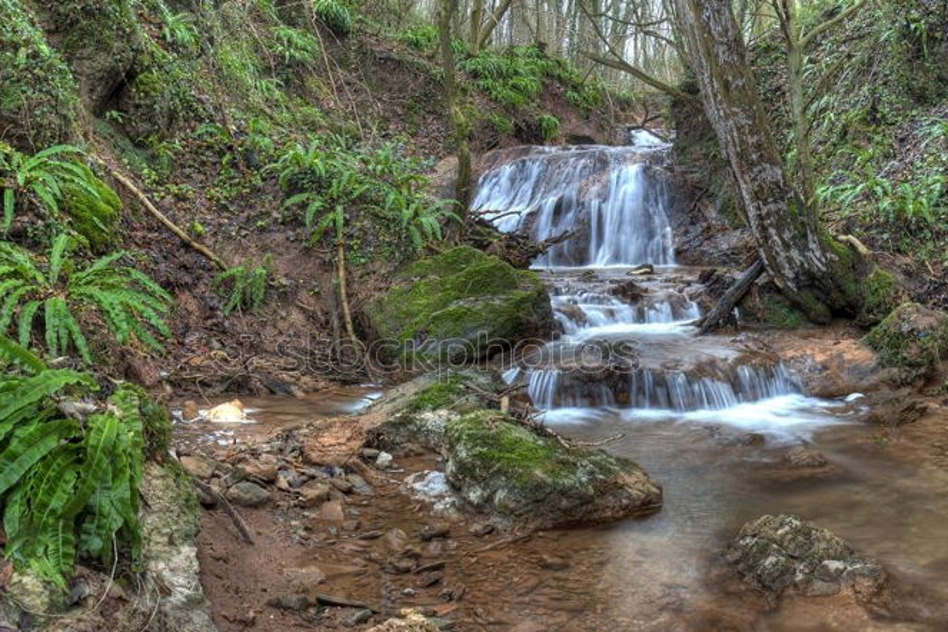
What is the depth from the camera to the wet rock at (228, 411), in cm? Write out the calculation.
Edge pixels: (205, 415), (246, 414)
Physical span parallel to the image plane ≈ 35.5 cm
Apparent span = √((246 - 205)² + (415 - 414)²) = 41 px
Focal length ≈ 690 px
Depth = focal length × physical span / apparent span = 690 × 35.5 / 41 = 597.4 cm
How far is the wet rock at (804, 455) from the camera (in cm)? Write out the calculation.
Edge pixels: (786, 459), (827, 459)
Physical span parallel to the image plane ≈ 33.6 cm
Apparent span = 827 - 786 = 41 px
Depth = focal length × physical span / apparent span = 690 × 33.6 / 41 = 565.5 cm
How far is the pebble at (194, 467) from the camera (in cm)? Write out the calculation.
Edge pixels: (178, 459), (214, 471)
Physical span parallel to the image plane ≈ 23.6 cm
Apparent span = √((214 - 178)² + (471 - 459)²) = 38 px
Depth = focal length × physical span / apparent span = 690 × 23.6 / 38 = 428.5 cm
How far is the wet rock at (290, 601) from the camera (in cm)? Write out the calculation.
Edge pixels: (266, 601), (313, 601)
Physical span parallel to the image plane ≈ 22.5 cm
Apparent span = 313 - 266 = 47 px
Depth = focal length × physical span / apparent span = 690 × 22.5 / 47 = 330.3 cm
